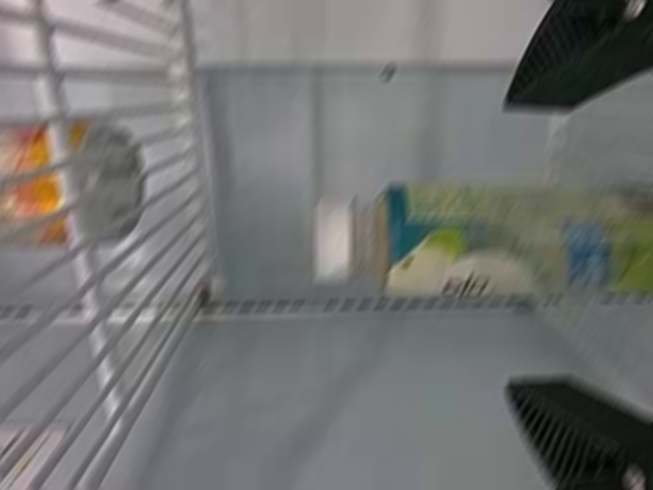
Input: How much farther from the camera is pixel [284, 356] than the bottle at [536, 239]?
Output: about 11.6 centimetres
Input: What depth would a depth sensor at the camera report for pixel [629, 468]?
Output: about 11.2 centimetres
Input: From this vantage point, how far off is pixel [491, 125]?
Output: about 35.6 centimetres
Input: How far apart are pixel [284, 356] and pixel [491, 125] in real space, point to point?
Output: about 24.4 centimetres
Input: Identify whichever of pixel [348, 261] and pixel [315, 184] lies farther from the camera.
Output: pixel [315, 184]
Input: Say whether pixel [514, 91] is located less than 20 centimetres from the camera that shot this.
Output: yep
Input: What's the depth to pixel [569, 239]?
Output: about 19.2 centimetres
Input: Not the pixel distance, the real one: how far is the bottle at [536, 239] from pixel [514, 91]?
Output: about 6.7 centimetres
